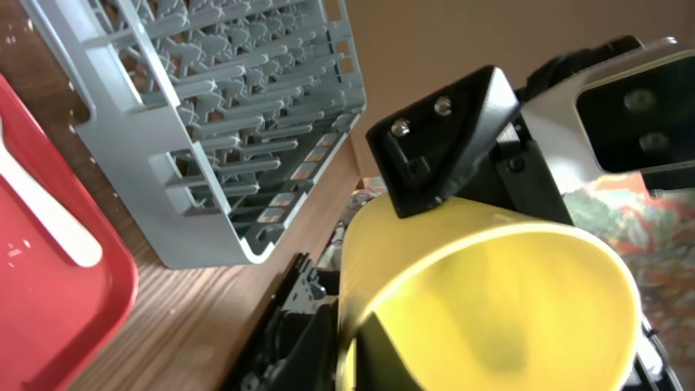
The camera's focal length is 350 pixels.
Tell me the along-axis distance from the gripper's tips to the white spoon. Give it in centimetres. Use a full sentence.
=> To be level with the white spoon, the gripper must still advance 15.2 centimetres.
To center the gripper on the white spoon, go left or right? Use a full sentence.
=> The lateral correction needed for the white spoon is to the left.
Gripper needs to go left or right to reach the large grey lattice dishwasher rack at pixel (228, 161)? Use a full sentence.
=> In this image, the large grey lattice dishwasher rack sits on the gripper's left.
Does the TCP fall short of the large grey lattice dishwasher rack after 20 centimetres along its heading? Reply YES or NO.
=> YES.
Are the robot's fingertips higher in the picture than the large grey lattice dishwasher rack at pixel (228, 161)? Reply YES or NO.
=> NO.
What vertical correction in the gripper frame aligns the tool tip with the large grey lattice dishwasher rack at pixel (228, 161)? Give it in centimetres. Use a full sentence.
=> In the gripper frame, the vertical correction needed to align with the large grey lattice dishwasher rack at pixel (228, 161) is 8.1 centimetres down.
